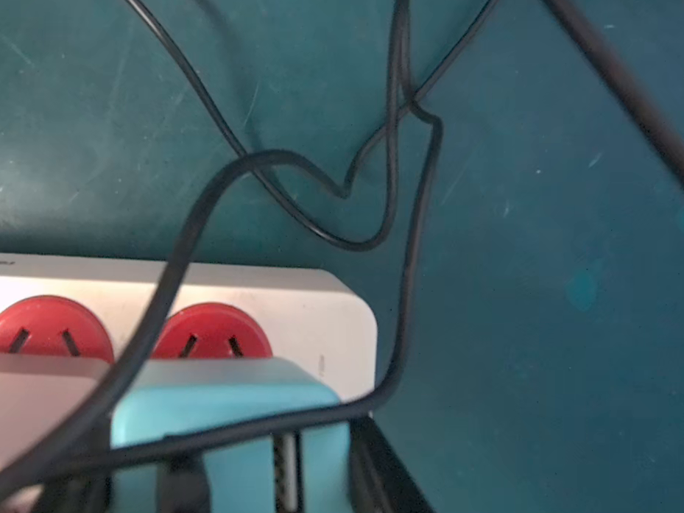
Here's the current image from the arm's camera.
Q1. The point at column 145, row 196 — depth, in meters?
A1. about 0.153 m

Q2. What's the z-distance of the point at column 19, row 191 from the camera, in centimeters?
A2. about 14.0 cm

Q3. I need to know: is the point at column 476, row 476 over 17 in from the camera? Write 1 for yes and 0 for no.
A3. 0

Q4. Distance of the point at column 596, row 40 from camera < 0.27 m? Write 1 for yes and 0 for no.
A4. 1

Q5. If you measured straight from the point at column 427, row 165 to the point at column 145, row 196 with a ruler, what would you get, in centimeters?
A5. about 9.8 cm

